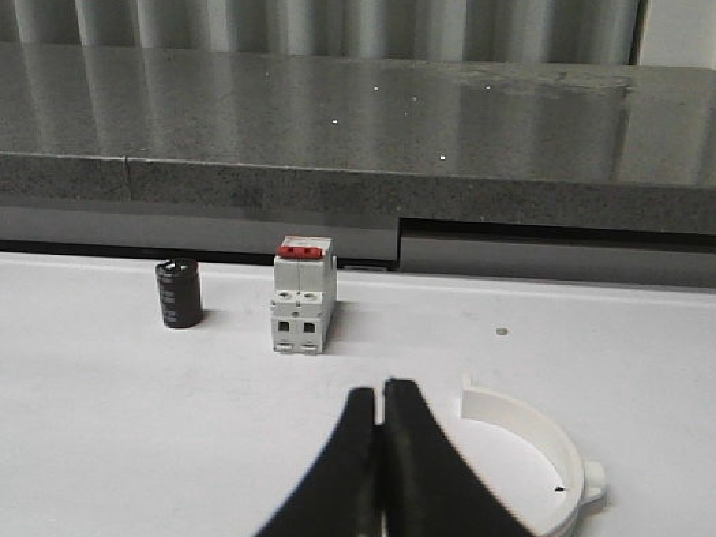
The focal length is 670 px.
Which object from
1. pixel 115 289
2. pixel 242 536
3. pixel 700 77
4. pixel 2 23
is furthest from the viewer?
pixel 2 23

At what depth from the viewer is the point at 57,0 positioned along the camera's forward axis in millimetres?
1149

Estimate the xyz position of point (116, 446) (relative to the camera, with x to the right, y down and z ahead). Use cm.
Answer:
(-13.9, 10.3, 39.7)

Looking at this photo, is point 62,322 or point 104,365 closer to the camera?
point 104,365

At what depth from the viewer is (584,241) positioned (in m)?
0.57

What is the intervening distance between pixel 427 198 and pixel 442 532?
49.2cm

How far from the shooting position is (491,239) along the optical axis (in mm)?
581

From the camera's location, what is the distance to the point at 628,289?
57.3 centimetres

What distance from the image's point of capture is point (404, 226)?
59.4 centimetres

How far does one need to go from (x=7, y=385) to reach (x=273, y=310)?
0.18m

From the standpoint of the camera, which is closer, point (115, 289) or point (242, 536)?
point (242, 536)

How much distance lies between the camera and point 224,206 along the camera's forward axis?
1.887ft

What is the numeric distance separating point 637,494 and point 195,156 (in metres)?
0.42

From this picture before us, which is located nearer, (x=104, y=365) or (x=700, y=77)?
(x=104, y=365)

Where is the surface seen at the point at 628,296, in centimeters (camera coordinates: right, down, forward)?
(22.7, 2.3, 56.0)

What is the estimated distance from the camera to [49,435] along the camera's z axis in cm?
40.6

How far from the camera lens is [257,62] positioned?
1033 millimetres

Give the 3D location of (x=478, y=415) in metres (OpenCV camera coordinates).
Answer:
(0.074, 0.091, 0.417)

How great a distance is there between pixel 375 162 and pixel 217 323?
188mm

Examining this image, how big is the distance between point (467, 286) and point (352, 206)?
12.0 cm

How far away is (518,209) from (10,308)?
16.26 inches

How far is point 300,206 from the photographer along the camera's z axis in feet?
1.87

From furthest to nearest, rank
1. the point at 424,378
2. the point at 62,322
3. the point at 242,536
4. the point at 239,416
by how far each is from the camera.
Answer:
the point at 62,322
the point at 424,378
the point at 239,416
the point at 242,536
